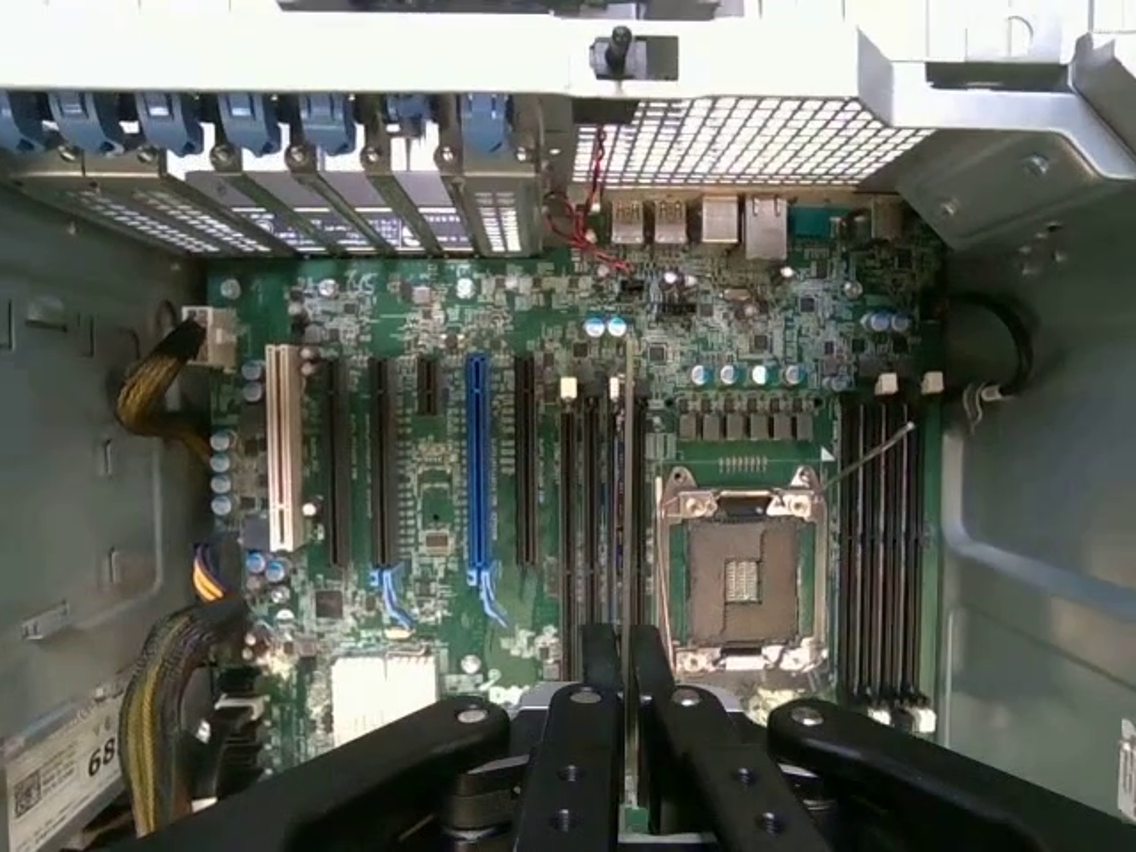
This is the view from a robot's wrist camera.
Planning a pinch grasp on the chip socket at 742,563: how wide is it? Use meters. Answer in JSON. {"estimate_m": 0.047}
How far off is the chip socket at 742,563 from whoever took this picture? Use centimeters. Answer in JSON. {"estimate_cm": 31.0}
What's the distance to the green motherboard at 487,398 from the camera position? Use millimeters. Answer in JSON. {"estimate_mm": 299}
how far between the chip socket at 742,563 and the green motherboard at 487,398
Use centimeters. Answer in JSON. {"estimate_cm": 13.4}
